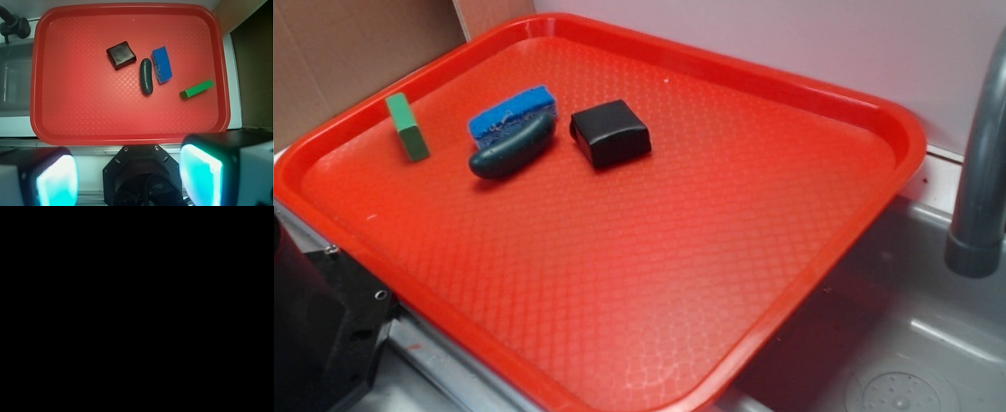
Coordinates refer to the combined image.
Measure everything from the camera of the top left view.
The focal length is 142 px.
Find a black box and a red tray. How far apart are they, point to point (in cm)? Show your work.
Black box: at (120, 54), depth ≈ 28.9 cm
Red tray: at (77, 111), depth ≈ 29.2 cm
Difference in the image plane ≈ 14.9 cm
Depth difference = 29.2 - 28.9 = 0.3 cm
Distance = √(difference in the image plane² + depth difference²) = √(14.9² + 0.3²) = 14.9 cm
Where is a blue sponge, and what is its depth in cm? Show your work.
Location: (162, 65)
Edge pixels: (158, 48), (165, 81)
Size in the image = √((165 - 158)² + (81 - 48)²) = 34 px
Physical size ≈ 7.1 cm
Depth = focal length × physical size / size in the image = 142 × 7.1 / 34 = 29.7 cm
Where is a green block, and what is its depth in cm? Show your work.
Location: (196, 89)
Edge pixels: (181, 96), (213, 81)
Size in the image = √((213 - 181)² + (96 - 81)²) = 35 px
Physical size ≈ 7.0 cm
Depth = focal length × physical size / size in the image = 142 × 7.0 / 35 = 28.4 cm
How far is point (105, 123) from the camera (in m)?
0.29
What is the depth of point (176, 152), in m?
0.29
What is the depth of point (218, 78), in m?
0.30
